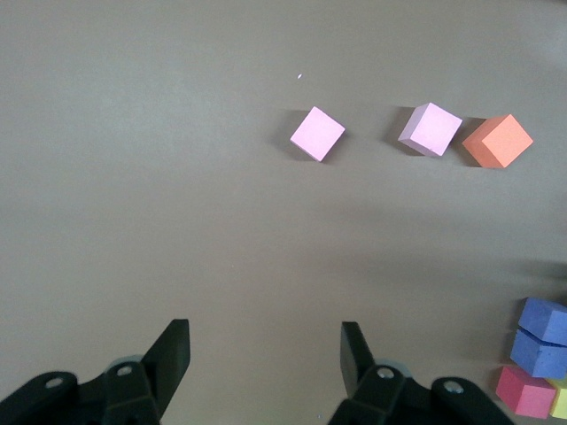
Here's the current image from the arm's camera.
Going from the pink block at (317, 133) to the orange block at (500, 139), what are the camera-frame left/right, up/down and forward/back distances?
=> 29.1 cm to the right, 0.7 cm down and 0.5 cm forward
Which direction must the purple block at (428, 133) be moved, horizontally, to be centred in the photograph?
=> left
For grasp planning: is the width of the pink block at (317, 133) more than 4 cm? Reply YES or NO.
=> YES
